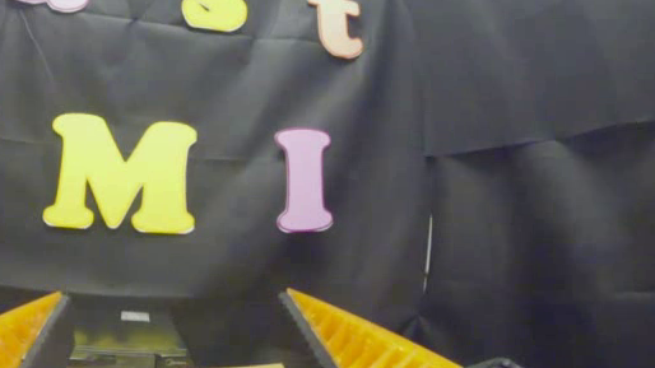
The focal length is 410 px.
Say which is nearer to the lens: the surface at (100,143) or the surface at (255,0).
Should be the surface at (100,143).

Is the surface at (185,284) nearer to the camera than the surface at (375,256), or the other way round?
The surface at (185,284) is nearer the lens.

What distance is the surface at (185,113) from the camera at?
0.953 metres or so.

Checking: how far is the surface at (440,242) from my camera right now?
The depth is 1.211 metres.

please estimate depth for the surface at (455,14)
1.202 metres.

